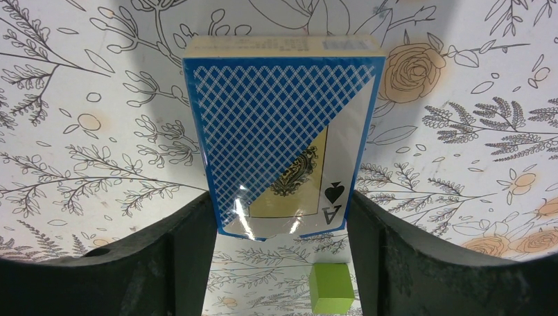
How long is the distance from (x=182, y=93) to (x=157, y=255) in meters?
0.070

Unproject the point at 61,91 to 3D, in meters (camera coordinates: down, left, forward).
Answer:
(-0.027, 0.088, 0.121)

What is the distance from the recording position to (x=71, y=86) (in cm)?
12.0

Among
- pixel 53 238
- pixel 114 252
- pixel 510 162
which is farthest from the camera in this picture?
pixel 53 238

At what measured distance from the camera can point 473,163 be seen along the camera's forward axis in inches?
6.04

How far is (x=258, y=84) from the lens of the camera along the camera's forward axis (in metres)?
0.096

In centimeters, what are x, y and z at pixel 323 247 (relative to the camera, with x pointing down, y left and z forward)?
(6.0, -2.9, 19.8)

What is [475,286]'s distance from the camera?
47mm

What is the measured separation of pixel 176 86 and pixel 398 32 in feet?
0.289

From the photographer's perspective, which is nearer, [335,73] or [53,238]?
[335,73]

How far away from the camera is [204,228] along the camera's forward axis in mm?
120

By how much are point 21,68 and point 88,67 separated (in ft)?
0.083

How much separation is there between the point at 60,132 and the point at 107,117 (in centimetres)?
2.4

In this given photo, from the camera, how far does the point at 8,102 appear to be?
4.88 inches

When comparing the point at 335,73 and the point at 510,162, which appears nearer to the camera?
the point at 335,73

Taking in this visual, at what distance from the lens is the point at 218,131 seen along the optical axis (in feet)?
0.352

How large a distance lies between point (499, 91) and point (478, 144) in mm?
29

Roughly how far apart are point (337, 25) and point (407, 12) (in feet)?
0.081

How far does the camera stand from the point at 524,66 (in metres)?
0.120

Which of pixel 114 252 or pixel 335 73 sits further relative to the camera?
pixel 335 73

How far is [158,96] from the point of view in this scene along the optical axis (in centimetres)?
12.4

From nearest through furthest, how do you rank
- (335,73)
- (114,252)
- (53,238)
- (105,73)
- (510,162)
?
(114,252) → (335,73) → (105,73) → (510,162) → (53,238)

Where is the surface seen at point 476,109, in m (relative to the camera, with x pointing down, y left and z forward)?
(-0.022, -0.089, 0.132)
